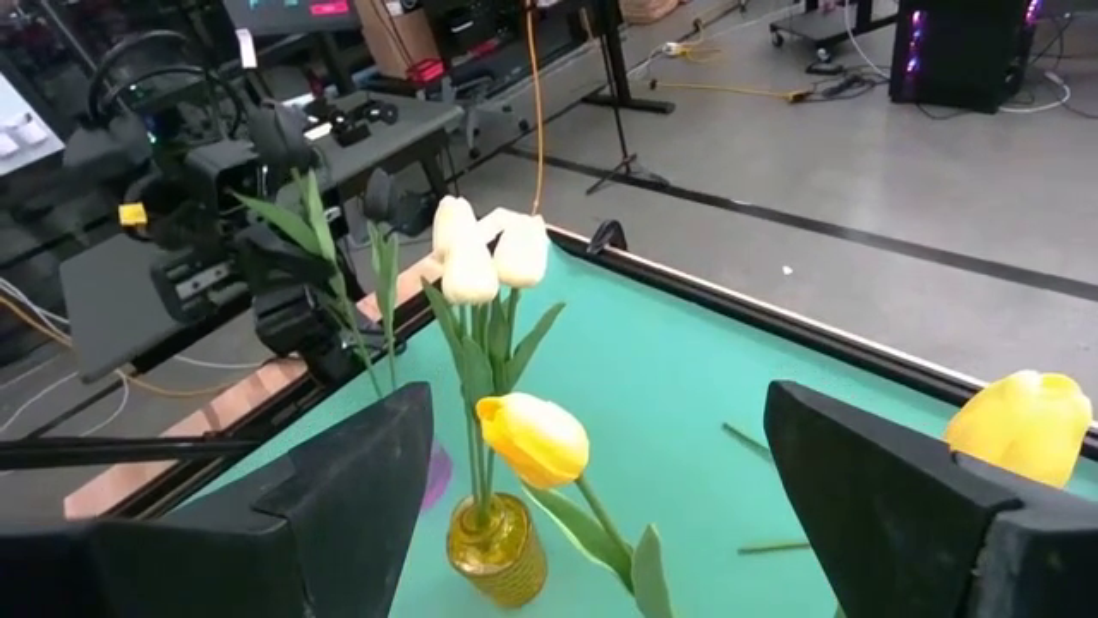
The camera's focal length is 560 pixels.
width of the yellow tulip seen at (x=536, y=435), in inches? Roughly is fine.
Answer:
About 1 inch.
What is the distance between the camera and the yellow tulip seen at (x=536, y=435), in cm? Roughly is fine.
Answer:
I'd estimate 21 centimeters.
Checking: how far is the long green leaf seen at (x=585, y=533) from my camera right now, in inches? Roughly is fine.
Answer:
Close to 10 inches.
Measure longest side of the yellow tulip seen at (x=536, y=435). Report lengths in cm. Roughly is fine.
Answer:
About 4 centimeters, I think.
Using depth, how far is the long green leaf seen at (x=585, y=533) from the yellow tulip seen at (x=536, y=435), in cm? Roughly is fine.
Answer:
The distance is about 7 centimeters.
